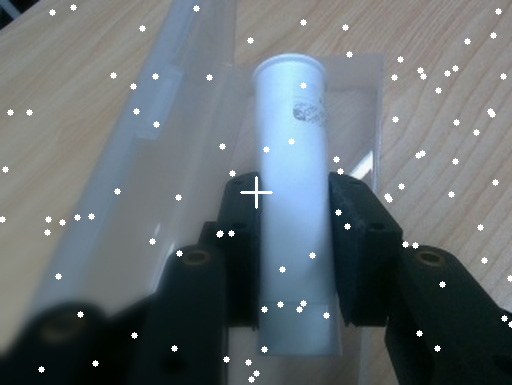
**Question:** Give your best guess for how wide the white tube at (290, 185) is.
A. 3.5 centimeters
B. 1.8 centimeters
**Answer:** B. 1.8 centimeters

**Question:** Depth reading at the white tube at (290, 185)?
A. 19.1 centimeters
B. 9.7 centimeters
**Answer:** B. 9.7 centimeters

